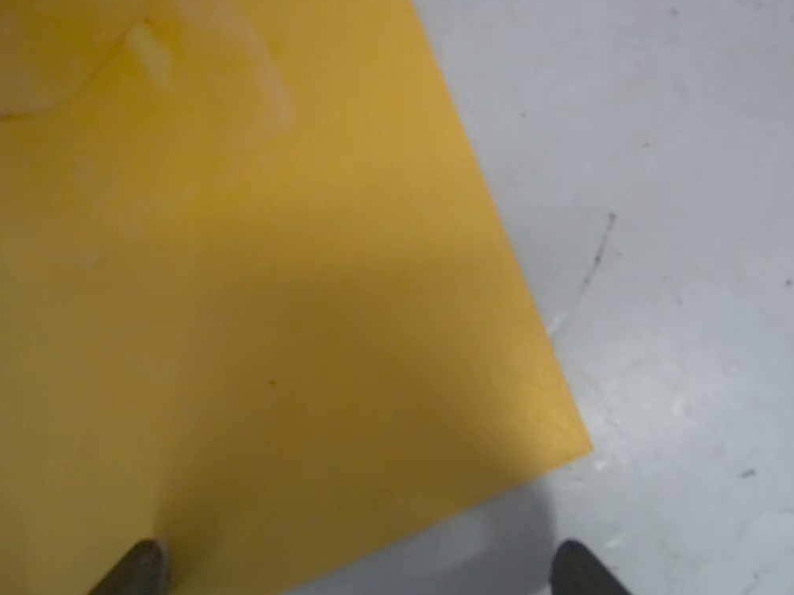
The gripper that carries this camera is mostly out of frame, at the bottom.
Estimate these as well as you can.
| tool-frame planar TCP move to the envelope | left by 0.04 m / up by 0.05 m |
